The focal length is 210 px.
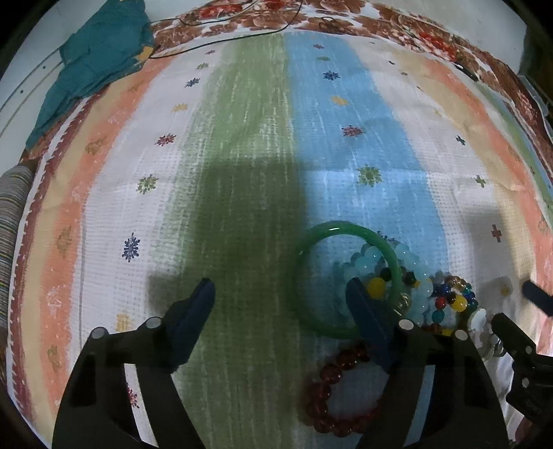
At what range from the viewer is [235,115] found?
19.1 cm

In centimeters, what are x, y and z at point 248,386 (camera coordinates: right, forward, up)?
(-1.9, 10.1, -9.5)

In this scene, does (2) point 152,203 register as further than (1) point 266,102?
No

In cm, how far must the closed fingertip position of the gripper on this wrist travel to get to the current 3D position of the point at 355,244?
5.7

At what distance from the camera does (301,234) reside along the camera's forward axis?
142 millimetres

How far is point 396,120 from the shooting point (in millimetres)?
185

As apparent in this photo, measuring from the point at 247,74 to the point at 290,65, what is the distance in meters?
0.06

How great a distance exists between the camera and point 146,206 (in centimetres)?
14.9

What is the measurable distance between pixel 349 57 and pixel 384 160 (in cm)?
23.6

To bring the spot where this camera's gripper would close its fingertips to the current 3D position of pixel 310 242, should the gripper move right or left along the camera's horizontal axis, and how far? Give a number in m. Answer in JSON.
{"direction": "right", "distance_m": 0.020}

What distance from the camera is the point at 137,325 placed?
4.42 inches

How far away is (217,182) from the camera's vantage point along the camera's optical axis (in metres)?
0.16

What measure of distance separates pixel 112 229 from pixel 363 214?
0.671 feet

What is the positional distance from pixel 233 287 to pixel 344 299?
70 millimetres

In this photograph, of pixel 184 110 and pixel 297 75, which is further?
pixel 297 75

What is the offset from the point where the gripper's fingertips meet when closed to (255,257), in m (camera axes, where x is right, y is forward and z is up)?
(-0.016, 0.005, 0.016)

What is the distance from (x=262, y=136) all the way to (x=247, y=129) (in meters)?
0.02

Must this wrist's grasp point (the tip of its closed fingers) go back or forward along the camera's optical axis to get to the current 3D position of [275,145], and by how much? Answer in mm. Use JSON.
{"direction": "forward", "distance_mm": 42}

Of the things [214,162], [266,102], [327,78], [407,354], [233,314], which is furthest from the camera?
[327,78]

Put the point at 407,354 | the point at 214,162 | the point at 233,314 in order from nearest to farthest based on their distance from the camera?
the point at 407,354, the point at 233,314, the point at 214,162

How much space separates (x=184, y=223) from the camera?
143 mm

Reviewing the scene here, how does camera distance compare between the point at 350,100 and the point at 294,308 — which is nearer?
the point at 294,308

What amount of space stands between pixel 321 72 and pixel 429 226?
23.4 centimetres

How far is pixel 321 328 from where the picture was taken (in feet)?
0.38

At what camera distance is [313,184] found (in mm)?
156

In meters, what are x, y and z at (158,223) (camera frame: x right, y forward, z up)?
(-0.093, 0.143, 0.003)

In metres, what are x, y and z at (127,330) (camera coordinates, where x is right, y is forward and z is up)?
(-0.110, 0.110, -0.074)
